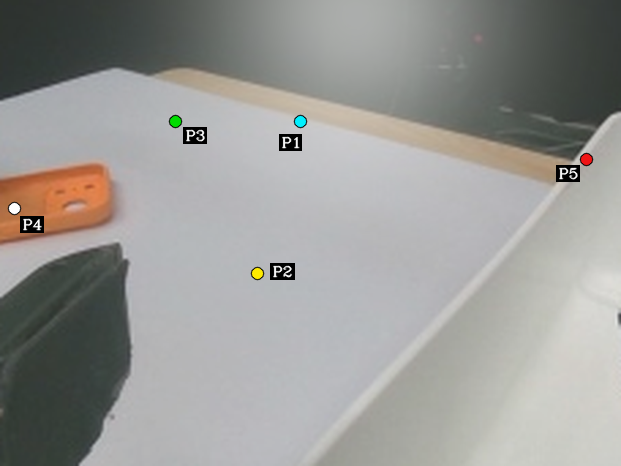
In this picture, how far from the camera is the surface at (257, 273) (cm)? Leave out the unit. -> 33.8
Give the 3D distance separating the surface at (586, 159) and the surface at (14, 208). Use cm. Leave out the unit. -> 35.4
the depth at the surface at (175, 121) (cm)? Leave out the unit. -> 55.0
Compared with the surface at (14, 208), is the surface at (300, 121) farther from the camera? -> yes
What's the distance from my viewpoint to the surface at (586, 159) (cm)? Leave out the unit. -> 24.4
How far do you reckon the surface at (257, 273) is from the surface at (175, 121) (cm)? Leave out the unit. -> 26.5
